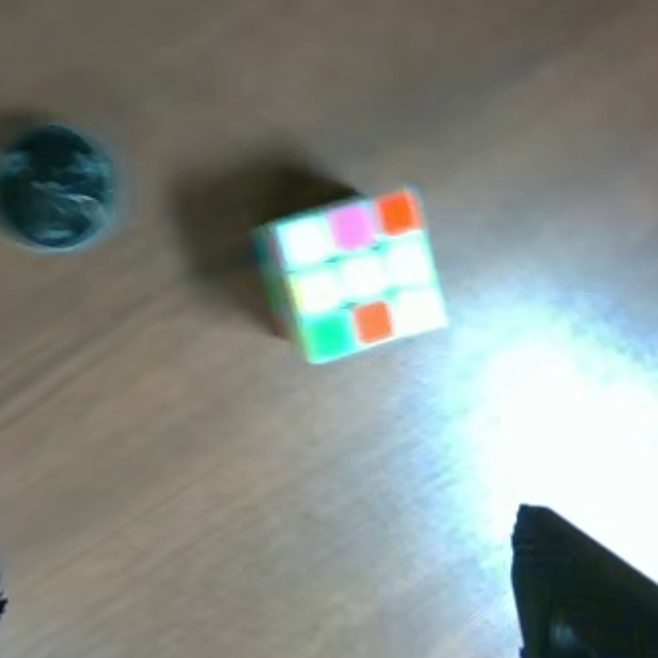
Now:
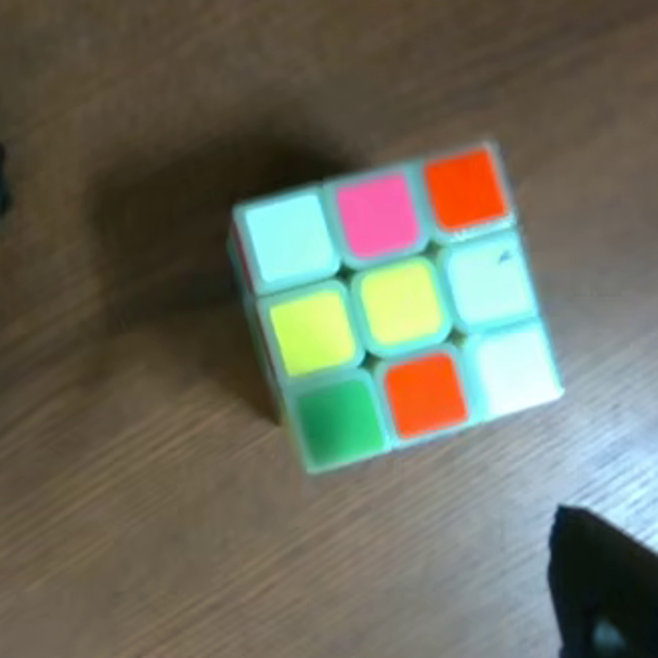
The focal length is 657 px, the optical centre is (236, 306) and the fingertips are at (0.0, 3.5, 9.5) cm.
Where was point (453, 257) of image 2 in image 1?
[391, 250]
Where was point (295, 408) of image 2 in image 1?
[308, 329]
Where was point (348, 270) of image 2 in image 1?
[336, 258]
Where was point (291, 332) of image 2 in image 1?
[306, 290]
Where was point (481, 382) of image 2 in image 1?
[404, 316]
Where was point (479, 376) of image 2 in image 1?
[403, 313]
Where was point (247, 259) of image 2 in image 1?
[278, 251]
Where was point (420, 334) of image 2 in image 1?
[373, 291]
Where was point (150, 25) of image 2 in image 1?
[203, 89]
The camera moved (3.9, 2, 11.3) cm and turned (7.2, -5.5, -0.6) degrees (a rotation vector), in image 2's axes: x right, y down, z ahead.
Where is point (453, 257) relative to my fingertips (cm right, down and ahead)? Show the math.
In image 1: (391, 250)
Lens distortion: small
Corrected for the turn = (391, 250) rotated by (-7.2, 5.5, 0.6) degrees = (459, 334)
Disparity in y = 334 - 257 = 77 px
Pixels from centre = 334 - 306 = 28 px
Depth = (focal length * move down - pixels from centre * move ahead) / disparity = (657 * 2 - 28 * 11.3) / 77 = (1314 - 316.4) / 77 = 997.6 / 77 = 13.0 cm
Right of the camera = (x - centre x) * depth / focal length = (453 - 236) * 13.0 / 657 = 4.3 cm
Down from the camera = (y - centre y) * depth / focal length = (257 - 306) * 13.0 / 657 = -1.0 cm
Offset = (right, down, depth) - fingertips = (4.3, -1.0, 13.0) - (0.0, 3.5, 9.5) = (4.3, -4.5, 3.5) cm
If I closed now, would that point be between the fingertips? no
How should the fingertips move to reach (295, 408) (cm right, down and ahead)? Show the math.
In image 1: (308, 329)
Lens distortion: small
Corrected for the turn = (308, 329) rotated by (-7.2, 5.5, 0.6) degrees = (373, 415)
Disparity in x = 373 - 295 = 78 px
Pixels from centre = 373 - 236 = 137 px
Depth = (focal length * move right - pixels from centre * move ahead) / disparity = (657 * 3.9 - 137 * 11.3) / 78 = (2562.3 - 1548.1) / 78 = 1014.2 / 78 = 13.0 cm
Right of the camera = (x - centre x) * depth / focal length = (295 - 236) * 13.0 / 657 = 1.2 cm
Down from the camera = (y - centre y) * depth / focal length = (408 - 306) * 13.0 / 657 = 2.0 cm
Offset = (right, down, depth) - fingertips = (1.2, 2.0, 13.0) - (0.0, 3.5, 9.5) = (1.2, -1.5, 3.5) cm
If I closed now, would that point be between the fingertips? no
